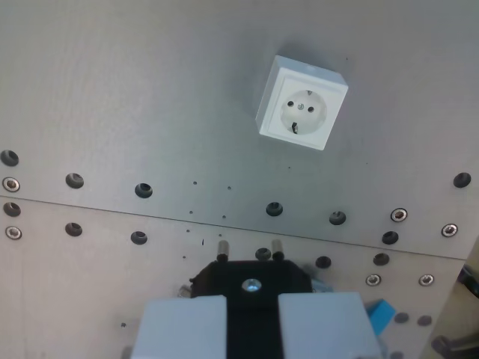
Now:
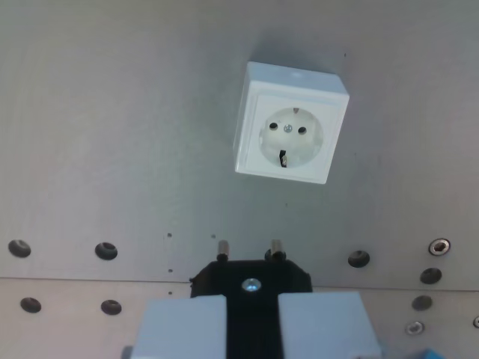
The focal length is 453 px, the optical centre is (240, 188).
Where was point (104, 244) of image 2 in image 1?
[142, 185]
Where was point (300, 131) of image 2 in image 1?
[309, 109]
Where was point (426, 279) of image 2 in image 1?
[387, 240]
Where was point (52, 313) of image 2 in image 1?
[90, 237]
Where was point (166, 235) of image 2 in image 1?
[192, 182]
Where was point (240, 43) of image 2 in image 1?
[272, 40]
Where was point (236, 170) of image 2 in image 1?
[260, 132]
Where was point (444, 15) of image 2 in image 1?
[420, 39]
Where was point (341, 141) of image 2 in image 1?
[336, 123]
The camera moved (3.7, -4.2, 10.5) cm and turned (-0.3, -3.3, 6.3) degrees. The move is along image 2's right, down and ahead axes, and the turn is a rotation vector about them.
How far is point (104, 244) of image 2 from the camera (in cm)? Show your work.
Match in image 1: (142, 185)
Lens distortion: small
With the camera's turn undone = (142, 185) rotated by (0.3, 3.3, -6.3) degrees = (169, 192)
Parallax in x = 169 - 104 = 65 px
Pixels from centre = 169 - 240 = -71 px
Depth = (focal length · move right - pixels from centre · move ahead) / parallax = (453 · 3.7 - (-71) · 10.5) / 65 = (1676.1 - (-745.5)) / 65 = 2421.6 / 65 = 37.3 cm
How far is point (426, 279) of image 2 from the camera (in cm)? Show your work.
Match in image 1: (387, 240)
Lens distortion: small
With the camera's turn undone = (387, 240) rotated by (0.3, 3.3, -6.3) degrees = (421, 220)
Parallax in y = 220 - 279 = -59 px
Pixels from centre = 220 - 188 = 32 px
Depth = (focal length · move down - pixels from centre · move ahead) / parallax = (453 · (-4.2) - 32 · 10.5) / (-59) = (-1902.6 - 336) / (-59) = -2238.6 / (-59) = 37.9 cm
